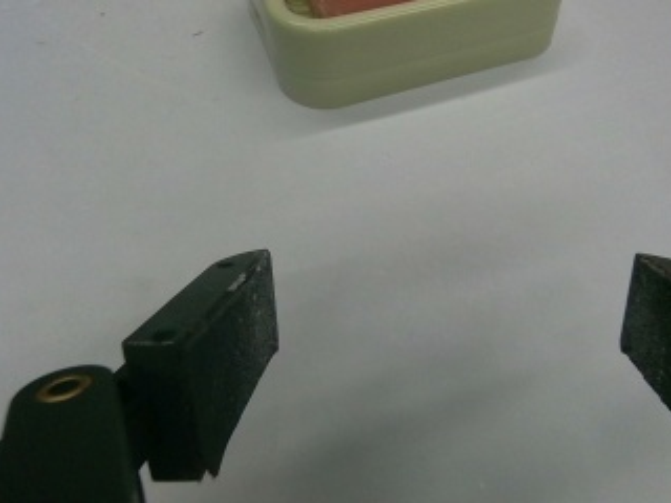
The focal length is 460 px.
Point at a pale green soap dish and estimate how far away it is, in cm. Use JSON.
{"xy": [351, 57], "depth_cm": 16.1}
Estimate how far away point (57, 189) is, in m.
0.155
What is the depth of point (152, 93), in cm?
17.7
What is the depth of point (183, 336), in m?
0.065
